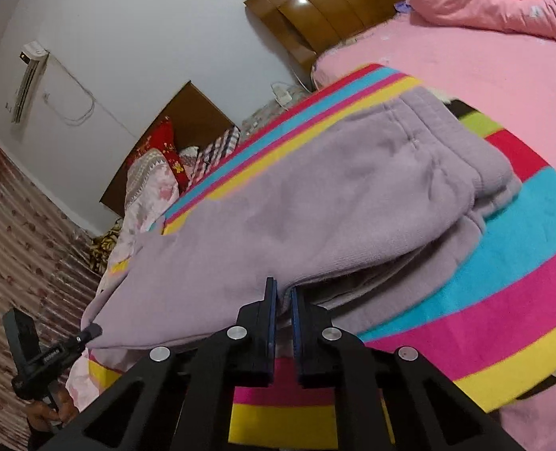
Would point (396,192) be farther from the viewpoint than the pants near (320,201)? Nope.
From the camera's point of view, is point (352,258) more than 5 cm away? Yep.
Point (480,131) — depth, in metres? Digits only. 0.159
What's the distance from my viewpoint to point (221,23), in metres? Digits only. 1.103
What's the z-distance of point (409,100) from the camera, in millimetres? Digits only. 201
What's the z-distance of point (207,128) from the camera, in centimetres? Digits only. 157.7
